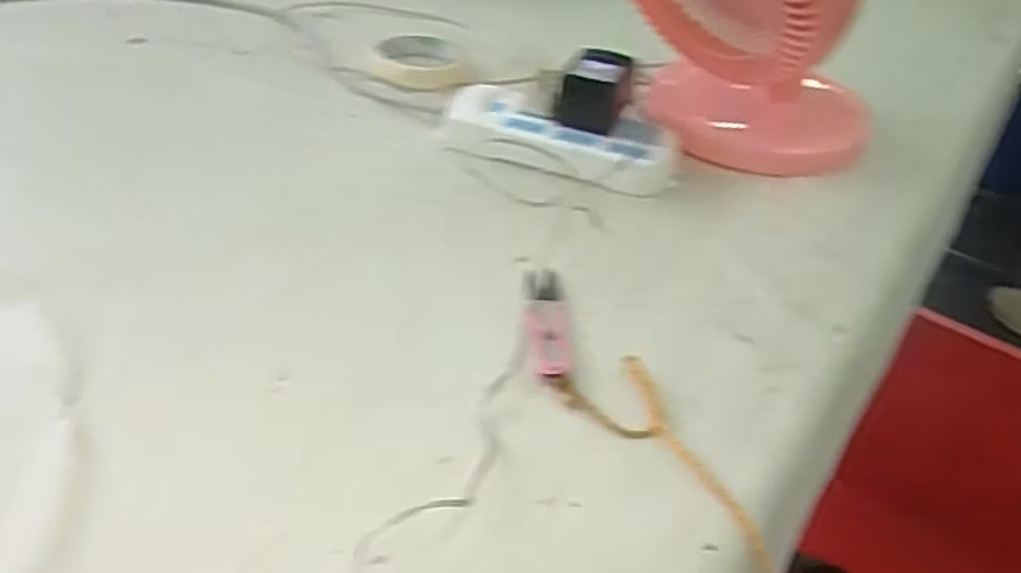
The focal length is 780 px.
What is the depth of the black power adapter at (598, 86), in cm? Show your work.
Opposite edges: (605, 49), (582, 131)
Actual size ≈ 6.8 cm
Size in pixels = √((605 − 582)² + (131 − 49)²) = 85 px
Distance from the camera = focal length × actual size / size in pixels = 780 × 6.8 / 85 = 62.4 cm
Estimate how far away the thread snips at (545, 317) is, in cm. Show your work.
Opposite edges: (539, 269), (555, 377)
Actual size ≈ 6.6 cm
Size in pixels = √((555 − 539)² + (377 − 269)²) = 109 px
Distance from the camera = focal length × actual size / size in pixels = 780 × 6.6 / 109 = 47.2 cm
